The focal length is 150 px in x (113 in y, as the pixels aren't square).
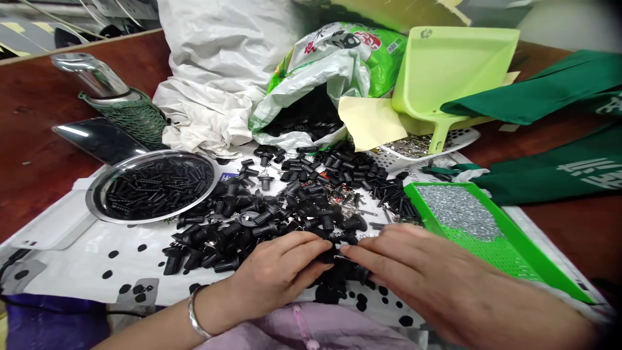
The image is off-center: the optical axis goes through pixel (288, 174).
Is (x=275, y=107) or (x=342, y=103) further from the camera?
(x=275, y=107)

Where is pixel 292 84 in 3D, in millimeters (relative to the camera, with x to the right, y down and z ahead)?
(7, -221, 280)

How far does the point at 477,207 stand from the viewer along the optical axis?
30.2 centimetres

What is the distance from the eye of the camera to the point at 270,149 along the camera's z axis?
0.413 metres

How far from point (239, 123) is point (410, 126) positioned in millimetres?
452

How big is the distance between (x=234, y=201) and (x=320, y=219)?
0.516ft

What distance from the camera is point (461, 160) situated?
0.405 meters

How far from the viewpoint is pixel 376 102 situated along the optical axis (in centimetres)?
35.9

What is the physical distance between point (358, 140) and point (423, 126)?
0.312 meters

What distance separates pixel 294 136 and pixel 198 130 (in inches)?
8.95

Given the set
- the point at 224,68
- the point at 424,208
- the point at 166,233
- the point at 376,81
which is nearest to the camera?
the point at 166,233

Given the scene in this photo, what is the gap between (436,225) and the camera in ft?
0.906

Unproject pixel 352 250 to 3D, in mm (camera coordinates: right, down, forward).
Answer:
(61, 98, 146)

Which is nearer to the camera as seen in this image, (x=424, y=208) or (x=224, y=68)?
(x=424, y=208)

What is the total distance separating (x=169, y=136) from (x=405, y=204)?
0.539 metres

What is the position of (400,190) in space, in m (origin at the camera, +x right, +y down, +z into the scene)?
(0.251, 0.050, 0.340)

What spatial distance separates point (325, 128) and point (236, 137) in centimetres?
22.4

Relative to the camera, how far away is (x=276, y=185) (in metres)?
0.350

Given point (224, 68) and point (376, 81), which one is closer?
point (376, 81)

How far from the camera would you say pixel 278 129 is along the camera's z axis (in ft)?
1.341

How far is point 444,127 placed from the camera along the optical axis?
1.156 feet

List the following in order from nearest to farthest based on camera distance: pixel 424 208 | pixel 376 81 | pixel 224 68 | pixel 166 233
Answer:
pixel 166 233
pixel 424 208
pixel 376 81
pixel 224 68

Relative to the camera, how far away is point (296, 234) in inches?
6.84
